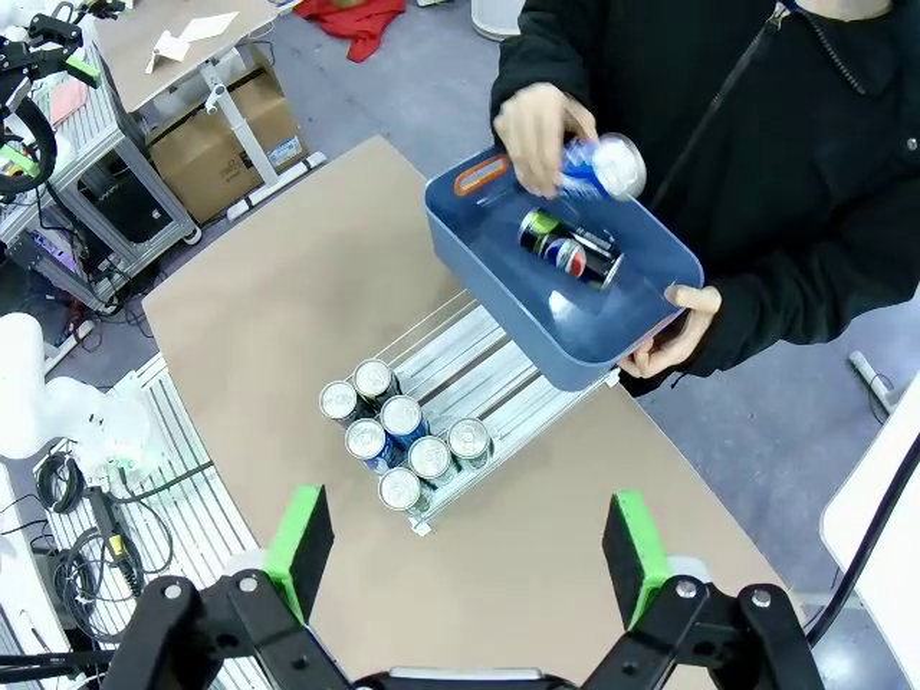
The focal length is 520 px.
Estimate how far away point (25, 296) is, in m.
1.765
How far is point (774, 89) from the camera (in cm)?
41.1
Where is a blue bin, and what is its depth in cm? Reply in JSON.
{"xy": [572, 329], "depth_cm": 59.0}
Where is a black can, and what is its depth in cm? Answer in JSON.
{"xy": [590, 258], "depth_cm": 56.9}
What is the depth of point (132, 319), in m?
1.914
